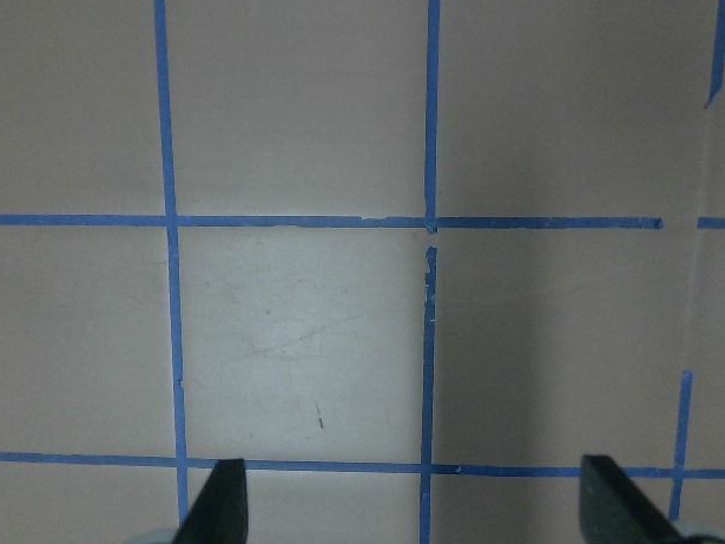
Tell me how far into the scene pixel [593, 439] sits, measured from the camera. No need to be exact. 0.52 meters
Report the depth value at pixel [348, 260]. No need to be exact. 0.51 meters
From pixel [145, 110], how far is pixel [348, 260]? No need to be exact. 0.23 meters
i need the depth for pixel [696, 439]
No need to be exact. 0.51 meters
